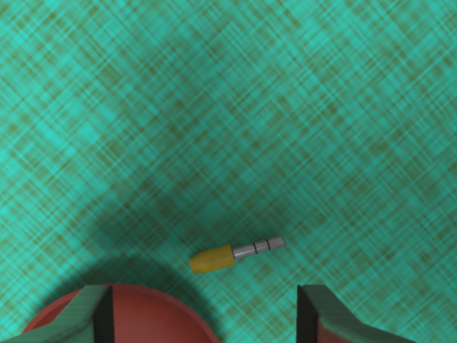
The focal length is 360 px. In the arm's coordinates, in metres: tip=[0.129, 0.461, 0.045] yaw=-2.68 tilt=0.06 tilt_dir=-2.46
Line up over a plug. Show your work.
Plug: at (227, 255)
Going straight down, the gripper lands at: (196, 249)
Offset right in the image ≈ 0.016 m
Offset up in the image ≈ 0.000 m
Image right, in the arm's axes = (cos(yaw), sin(yaw)) = (cos(-2.68), sin(-2.68)) = (-0.895, -0.445)
Image up, in the arm's axes = (-sin(yaw), cos(yaw)) = (0.445, -0.895)
Move = offset right * image right + offset up * image up = 0.016 * (-0.895, -0.445) + 0.000 * (0.445, -0.895) = (-0.014, -0.007) m
Target = tip + move = (0.129, 0.461) + (-0.014, -0.007) = (0.115, 0.454) m
Length of the move = sqrt((-0.014)^2 + (-0.007)^2) = 0.016 m
Lined up to begin with (within 0.02 m)? 0.016 < 0.02, so yes
